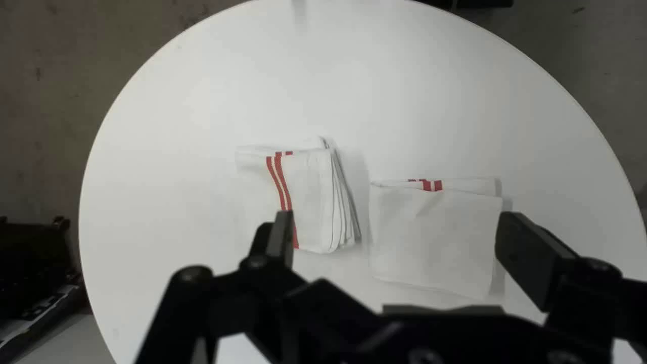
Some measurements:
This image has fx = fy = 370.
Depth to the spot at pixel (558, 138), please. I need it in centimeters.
approx. 44.9 centimeters
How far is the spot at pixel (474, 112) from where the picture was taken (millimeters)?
approx. 466 millimeters
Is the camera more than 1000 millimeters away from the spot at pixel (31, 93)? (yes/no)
yes
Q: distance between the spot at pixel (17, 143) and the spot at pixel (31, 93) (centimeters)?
approx. 28.6 centimeters
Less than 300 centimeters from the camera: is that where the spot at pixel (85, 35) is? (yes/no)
yes
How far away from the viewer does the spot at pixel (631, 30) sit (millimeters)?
approx. 1058 millimeters
